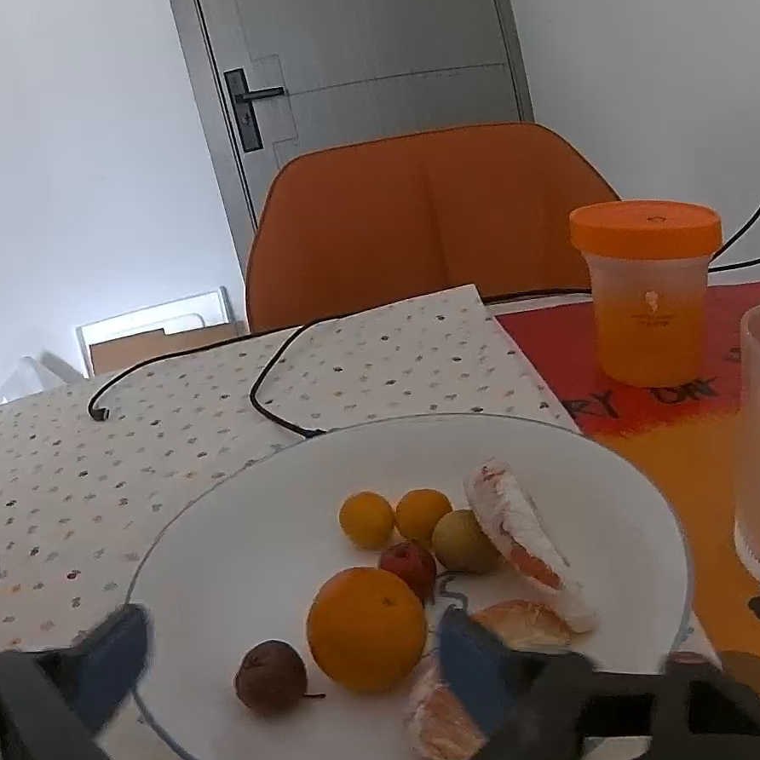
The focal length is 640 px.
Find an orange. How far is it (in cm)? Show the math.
Location: (364, 626)
Opposite edges: (340, 684), (394, 575)
Size in pixels = sqrt((394 - 340)^2 + (684 - 575)^2) = 122 px
True size ≈ 4.0 cm
Depth = focal length * true size / size in pixels = 640 * 4.0 / 122 = 21.0 cm
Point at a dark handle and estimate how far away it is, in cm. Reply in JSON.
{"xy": [236, 80], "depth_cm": 142.2}
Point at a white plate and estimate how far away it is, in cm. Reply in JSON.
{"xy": [236, 572], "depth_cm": 26.0}
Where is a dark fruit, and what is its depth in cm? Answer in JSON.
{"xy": [269, 684], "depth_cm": 19.8}
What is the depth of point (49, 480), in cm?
42.3
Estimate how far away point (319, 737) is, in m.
0.193
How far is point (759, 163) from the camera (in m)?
0.632
